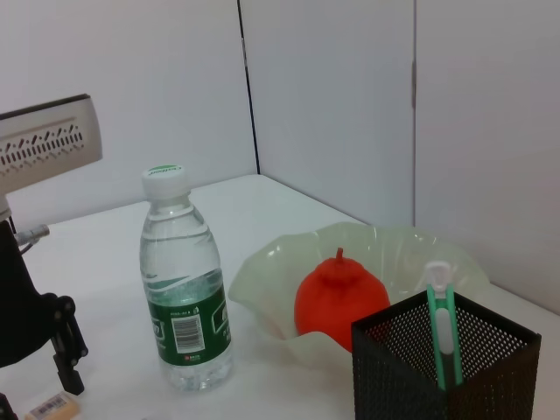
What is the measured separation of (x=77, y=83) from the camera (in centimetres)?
77.4

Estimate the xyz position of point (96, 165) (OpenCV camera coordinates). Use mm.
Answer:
(-290, -70, 818)

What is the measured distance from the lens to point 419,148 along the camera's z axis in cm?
57.5

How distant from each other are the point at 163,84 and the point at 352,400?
598 mm

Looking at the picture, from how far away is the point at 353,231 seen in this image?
21.86 inches

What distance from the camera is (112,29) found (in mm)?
775

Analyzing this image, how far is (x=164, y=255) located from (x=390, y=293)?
23.7 cm

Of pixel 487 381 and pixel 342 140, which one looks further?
pixel 342 140

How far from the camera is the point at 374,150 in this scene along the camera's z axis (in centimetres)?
64.4

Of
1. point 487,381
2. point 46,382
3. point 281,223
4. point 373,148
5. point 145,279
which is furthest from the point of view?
point 281,223

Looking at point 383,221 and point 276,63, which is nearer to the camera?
point 383,221

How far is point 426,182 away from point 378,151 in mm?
83

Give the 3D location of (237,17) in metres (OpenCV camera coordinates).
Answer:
(-0.078, -0.311, 0.854)

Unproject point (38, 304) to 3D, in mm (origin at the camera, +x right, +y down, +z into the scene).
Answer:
(-155, 58, 334)

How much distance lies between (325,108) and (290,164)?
0.499ft

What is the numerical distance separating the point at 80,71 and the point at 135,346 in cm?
45.9

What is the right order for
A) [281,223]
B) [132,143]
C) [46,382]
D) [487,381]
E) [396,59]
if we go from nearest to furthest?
[487,381]
[46,382]
[396,59]
[281,223]
[132,143]

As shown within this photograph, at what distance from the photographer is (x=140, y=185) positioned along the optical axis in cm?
86.1

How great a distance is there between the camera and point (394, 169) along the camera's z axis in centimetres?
62.1

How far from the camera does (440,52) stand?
20.27 inches

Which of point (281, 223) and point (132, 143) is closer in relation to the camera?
point (281, 223)

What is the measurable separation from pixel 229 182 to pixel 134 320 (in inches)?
16.34

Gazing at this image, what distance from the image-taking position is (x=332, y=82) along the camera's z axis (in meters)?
0.685
